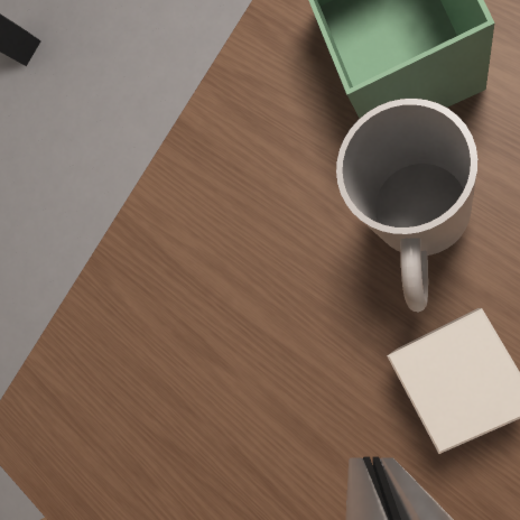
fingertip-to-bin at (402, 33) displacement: right by 5.8 cm, then up by 19.6 cm, then forward by 24.5 cm
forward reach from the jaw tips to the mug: 22.2 cm
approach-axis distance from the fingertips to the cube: 13.9 cm
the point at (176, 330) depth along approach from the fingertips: 25.9 cm
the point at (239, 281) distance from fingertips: 25.9 cm
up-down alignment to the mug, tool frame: up by 9.0 cm
